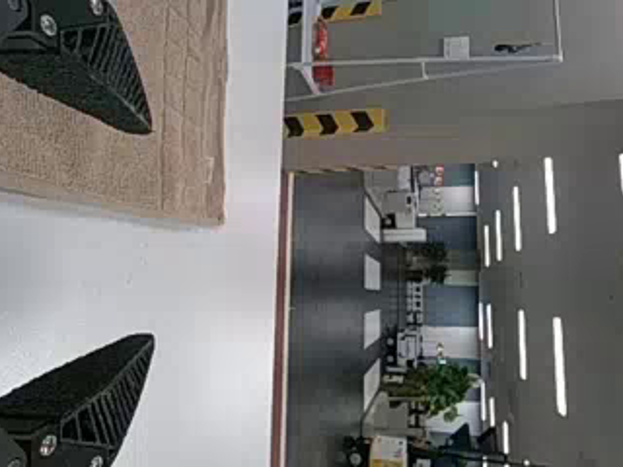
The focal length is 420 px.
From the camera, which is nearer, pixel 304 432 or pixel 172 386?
pixel 172 386

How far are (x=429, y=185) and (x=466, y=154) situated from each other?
8410 millimetres

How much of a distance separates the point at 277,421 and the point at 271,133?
2.863 metres

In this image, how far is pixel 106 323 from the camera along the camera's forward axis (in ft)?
1.006

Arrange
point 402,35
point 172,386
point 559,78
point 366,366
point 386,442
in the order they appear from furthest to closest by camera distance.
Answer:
point 366,366, point 386,442, point 402,35, point 559,78, point 172,386

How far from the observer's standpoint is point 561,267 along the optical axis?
220.58 inches

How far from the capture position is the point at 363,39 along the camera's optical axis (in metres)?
2.268

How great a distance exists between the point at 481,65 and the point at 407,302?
11.873 metres

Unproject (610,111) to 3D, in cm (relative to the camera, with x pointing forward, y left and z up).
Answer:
(198.3, -143.1, 58.3)

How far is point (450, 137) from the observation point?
2.333 m

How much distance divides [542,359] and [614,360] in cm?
291.0

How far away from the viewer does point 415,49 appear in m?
2.174

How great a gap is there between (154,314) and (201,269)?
80mm

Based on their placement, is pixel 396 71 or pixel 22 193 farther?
pixel 396 71

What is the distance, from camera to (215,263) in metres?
0.454

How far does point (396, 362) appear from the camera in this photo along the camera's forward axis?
930.7 cm

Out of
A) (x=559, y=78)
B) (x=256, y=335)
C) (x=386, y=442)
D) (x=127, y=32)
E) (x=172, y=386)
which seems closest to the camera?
(x=127, y=32)

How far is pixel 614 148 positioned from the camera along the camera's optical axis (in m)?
2.428

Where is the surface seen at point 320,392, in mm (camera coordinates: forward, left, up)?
(4148, -86, -1559)

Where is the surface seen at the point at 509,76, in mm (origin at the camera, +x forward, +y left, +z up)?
(2015, -955, 758)

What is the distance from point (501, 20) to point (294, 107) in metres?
1.123

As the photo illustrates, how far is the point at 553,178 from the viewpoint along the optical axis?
5.860 meters

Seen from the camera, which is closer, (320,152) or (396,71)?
(396,71)
